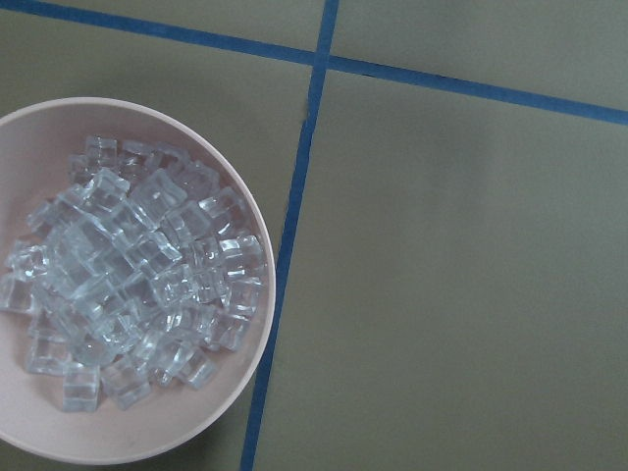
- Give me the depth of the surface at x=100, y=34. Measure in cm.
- approximately 33.3 cm
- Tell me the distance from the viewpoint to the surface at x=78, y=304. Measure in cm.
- approximately 28.4 cm
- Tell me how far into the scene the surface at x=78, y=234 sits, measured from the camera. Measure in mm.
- approximately 282 mm
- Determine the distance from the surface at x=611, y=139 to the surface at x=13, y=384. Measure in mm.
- approximately 444 mm
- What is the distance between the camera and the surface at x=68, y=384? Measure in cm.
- approximately 28.6 cm
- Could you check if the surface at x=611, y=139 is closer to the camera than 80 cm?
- yes
